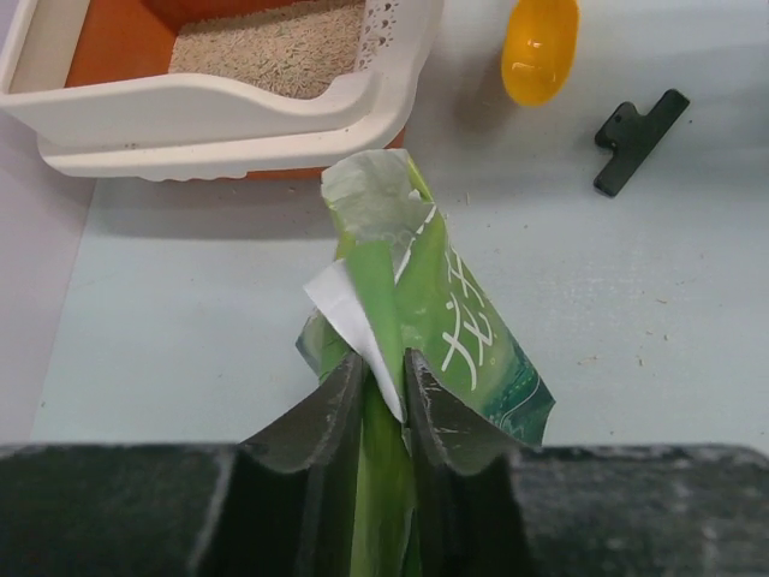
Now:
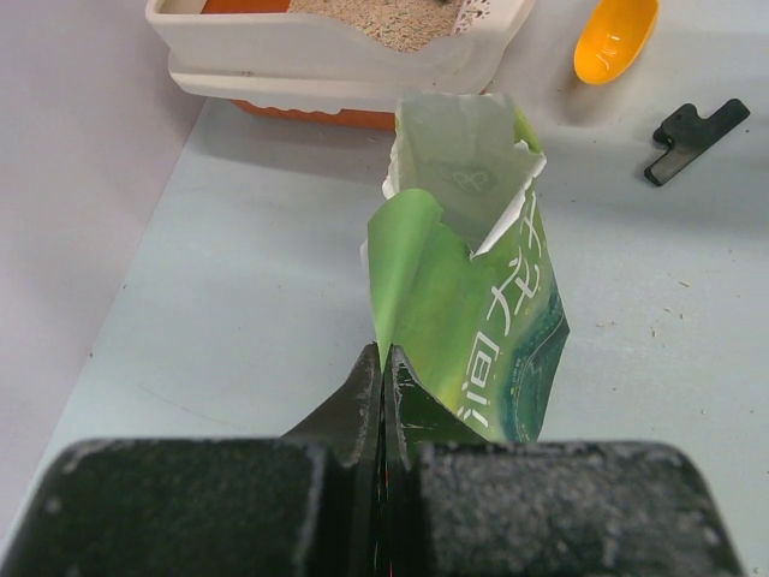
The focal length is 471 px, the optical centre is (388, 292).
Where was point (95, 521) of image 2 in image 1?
on the gripper
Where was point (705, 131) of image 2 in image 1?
[648, 129]
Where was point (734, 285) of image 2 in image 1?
[713, 294]
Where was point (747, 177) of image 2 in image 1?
[701, 172]
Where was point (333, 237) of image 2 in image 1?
[270, 308]
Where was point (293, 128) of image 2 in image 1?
[204, 189]
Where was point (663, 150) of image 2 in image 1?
[609, 156]
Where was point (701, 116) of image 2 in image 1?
[640, 113]
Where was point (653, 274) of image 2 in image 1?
[626, 296]
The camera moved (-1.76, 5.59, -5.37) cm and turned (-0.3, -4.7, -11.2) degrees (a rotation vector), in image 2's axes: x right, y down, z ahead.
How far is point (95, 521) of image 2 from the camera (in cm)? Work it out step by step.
In image 1: it moves with the camera, so can't triangulate
Estimated depth ≈ 3.1 cm
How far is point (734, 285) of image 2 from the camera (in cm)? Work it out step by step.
In image 1: (713, 294)
Lens distortion: small
Without the rotation = (713, 294) rotated by (0.3, 4.7, 11.2) degrees = (766, 363)
Parallax in y = 363 - 285 = 78 px
Pixels from centre = 363 - 292 = 71 px
Depth = (focal length · move down - pixels from centre · move ahead) / parallax = (471 · 5.59 - 71 · (-5.37)) / 78 = (2632.89 - (-381.27)) / 78 = 3014.16 / 78 = 38.6 cm
